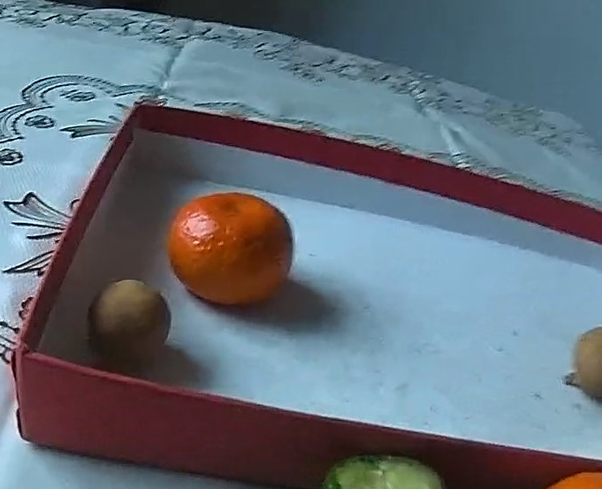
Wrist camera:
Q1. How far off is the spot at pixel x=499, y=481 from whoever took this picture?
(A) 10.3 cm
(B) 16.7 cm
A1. B

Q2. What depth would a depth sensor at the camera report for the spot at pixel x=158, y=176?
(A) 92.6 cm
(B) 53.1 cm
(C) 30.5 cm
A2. C

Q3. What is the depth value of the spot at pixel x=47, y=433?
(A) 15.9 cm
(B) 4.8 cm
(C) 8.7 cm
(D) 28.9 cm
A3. A

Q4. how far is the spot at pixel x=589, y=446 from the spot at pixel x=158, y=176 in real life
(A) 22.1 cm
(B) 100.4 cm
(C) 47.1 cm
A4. A

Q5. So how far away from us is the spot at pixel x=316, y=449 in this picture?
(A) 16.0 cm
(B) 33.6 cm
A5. A

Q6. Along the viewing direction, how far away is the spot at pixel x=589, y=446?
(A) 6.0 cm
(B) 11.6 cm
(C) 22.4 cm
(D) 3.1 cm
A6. C

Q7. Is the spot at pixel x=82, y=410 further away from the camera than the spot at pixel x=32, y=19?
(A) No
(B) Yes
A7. A

